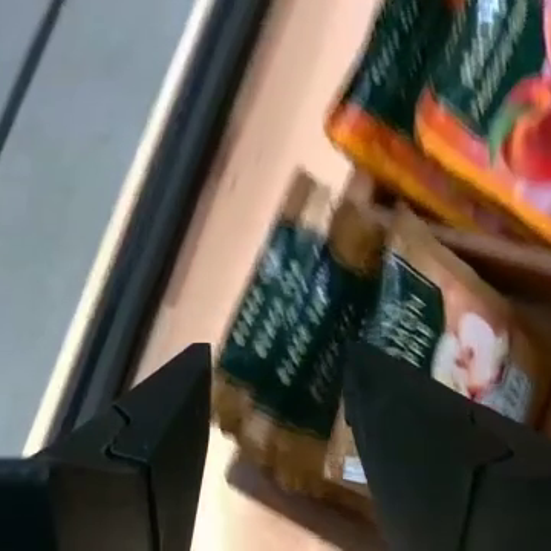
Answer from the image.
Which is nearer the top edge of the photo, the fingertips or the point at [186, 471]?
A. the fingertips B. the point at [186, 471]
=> A.
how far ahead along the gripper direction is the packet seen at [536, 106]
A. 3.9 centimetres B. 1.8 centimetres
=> A.
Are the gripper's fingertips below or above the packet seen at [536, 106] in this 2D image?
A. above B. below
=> B.
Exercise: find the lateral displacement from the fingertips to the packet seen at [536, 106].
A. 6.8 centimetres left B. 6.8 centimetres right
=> B.
